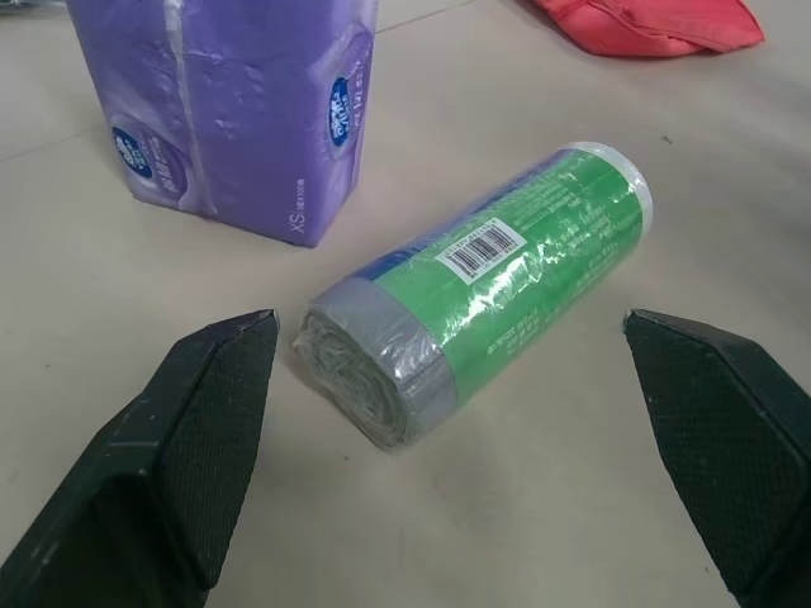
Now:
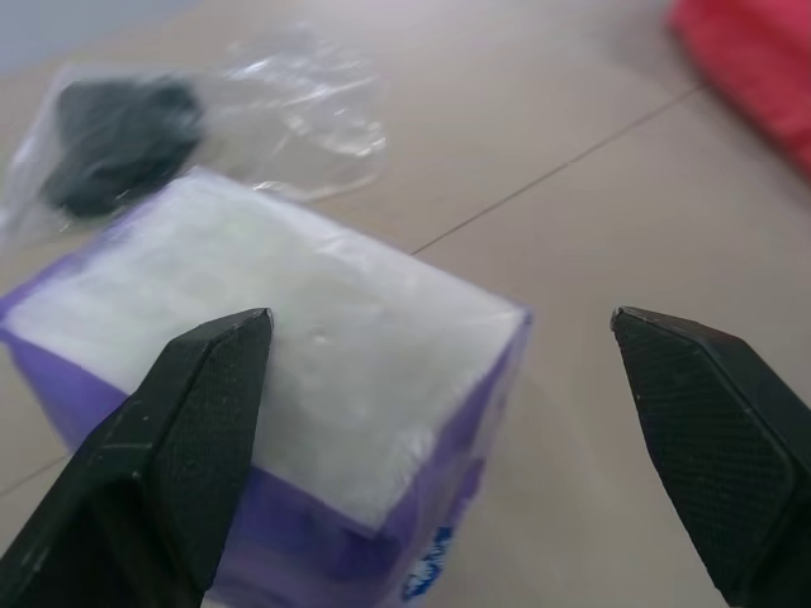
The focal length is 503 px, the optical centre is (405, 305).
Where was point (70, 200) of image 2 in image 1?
out of view
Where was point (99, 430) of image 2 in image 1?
on the gripper
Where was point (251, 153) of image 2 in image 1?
out of view
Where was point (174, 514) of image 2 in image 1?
on the gripper
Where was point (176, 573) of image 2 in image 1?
on the gripper
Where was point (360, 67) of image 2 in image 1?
out of view
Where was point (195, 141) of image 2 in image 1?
out of view
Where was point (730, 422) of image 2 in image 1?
on the gripper
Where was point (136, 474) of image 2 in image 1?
on the gripper
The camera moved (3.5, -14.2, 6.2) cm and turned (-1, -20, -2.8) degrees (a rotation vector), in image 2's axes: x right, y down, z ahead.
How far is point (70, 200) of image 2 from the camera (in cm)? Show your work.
In image 1: out of view, so can't triangulate
Depth ≈ 28.4 cm
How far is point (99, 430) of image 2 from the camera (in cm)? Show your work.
In image 1: it moves with the camera, so can't triangulate
Depth ≈ 6.2 cm
